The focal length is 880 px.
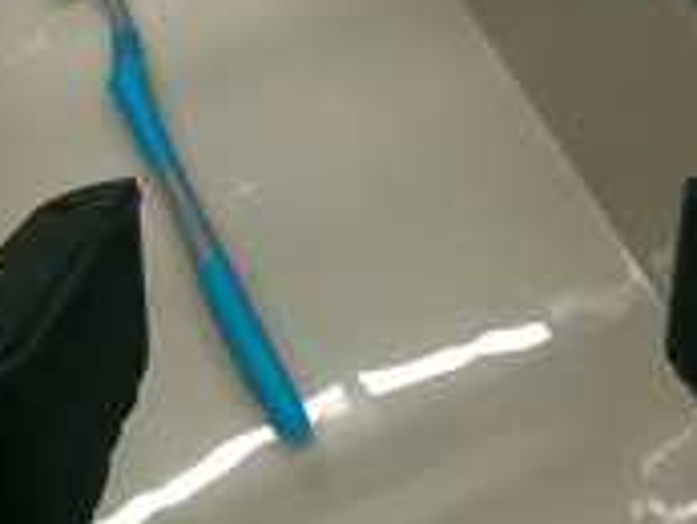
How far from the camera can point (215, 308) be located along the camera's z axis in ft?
0.70

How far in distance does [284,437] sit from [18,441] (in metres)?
0.15

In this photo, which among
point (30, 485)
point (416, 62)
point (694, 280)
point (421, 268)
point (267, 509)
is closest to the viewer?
point (30, 485)

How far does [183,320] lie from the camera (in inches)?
8.91

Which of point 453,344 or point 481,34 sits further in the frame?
point 481,34

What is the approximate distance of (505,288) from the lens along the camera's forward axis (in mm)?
228

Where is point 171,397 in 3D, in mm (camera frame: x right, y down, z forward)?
(-44, 33, 219)

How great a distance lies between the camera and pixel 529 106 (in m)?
0.25

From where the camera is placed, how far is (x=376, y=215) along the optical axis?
23.6 centimetres

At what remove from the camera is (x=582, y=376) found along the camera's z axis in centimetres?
21.8

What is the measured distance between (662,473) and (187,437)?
0.368 ft

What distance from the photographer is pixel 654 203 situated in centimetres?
21.1

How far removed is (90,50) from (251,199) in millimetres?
73

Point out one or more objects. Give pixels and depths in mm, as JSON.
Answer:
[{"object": "blue toothbrush", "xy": [183, 211], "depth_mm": 229}]

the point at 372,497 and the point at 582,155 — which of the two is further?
the point at 582,155

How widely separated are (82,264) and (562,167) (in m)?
0.18

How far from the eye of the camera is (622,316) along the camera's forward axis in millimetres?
224

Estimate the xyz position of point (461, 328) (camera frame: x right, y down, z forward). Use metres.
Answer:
(0.028, 0.016, 0.224)
